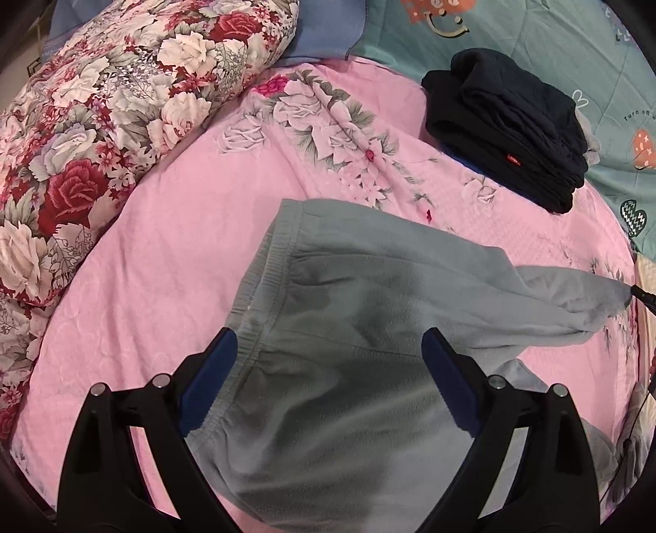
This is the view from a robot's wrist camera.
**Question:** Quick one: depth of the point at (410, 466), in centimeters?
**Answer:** 12.5 centimeters

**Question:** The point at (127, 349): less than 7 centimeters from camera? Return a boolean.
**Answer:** false

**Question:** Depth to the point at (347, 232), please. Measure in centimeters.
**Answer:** 19.7 centimeters

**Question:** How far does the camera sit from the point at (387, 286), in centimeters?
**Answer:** 18.2 centimeters

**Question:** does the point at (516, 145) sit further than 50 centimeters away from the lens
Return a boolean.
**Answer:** false

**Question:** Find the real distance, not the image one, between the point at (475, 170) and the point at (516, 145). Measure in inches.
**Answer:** 2.7 inches

